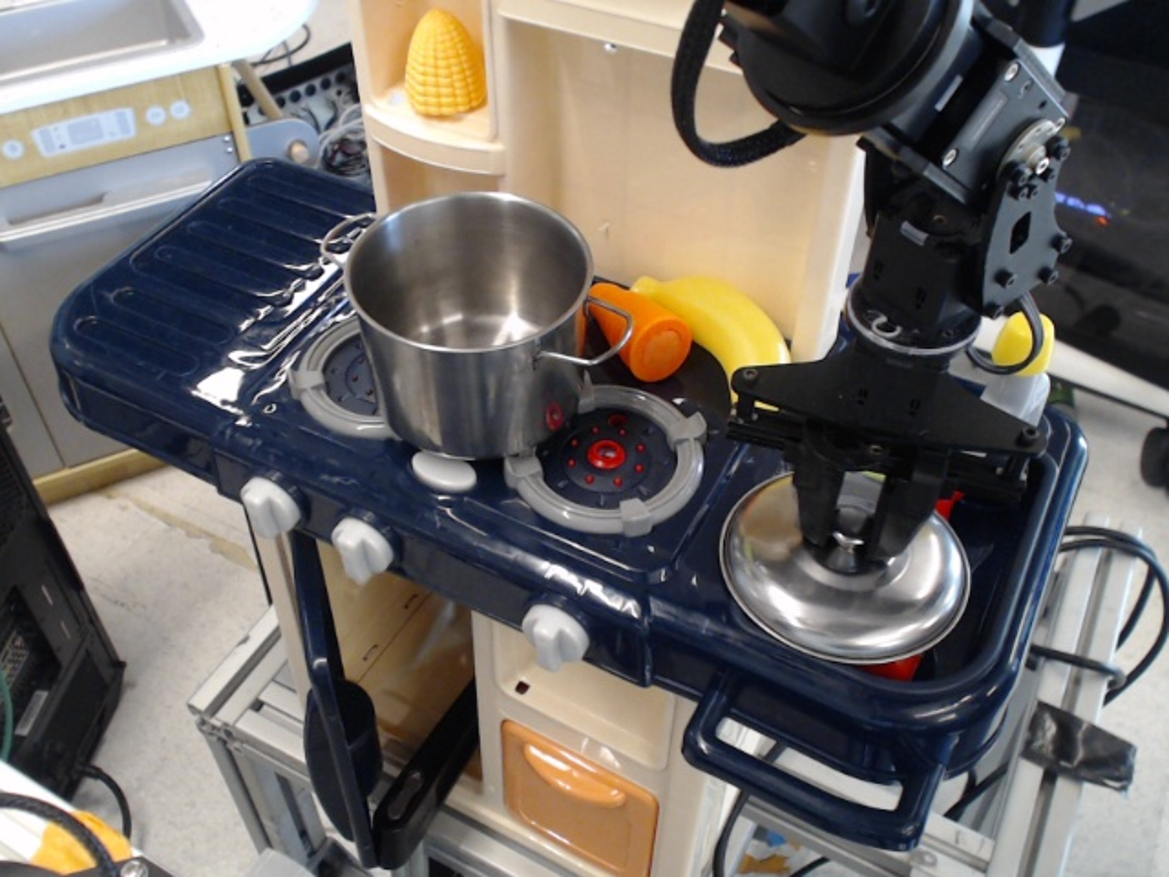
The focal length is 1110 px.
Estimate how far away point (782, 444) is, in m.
0.39
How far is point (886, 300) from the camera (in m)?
0.33
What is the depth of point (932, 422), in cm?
36.6
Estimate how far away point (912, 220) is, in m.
0.31
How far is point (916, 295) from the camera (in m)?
0.32
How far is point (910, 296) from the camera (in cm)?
32.2
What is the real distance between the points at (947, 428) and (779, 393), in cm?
5.6
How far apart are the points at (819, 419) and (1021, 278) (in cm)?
8.1
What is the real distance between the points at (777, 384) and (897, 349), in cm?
5.8
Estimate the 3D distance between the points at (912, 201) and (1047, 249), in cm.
4.1
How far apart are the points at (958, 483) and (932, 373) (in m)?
0.06
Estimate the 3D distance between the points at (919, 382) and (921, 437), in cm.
2.5
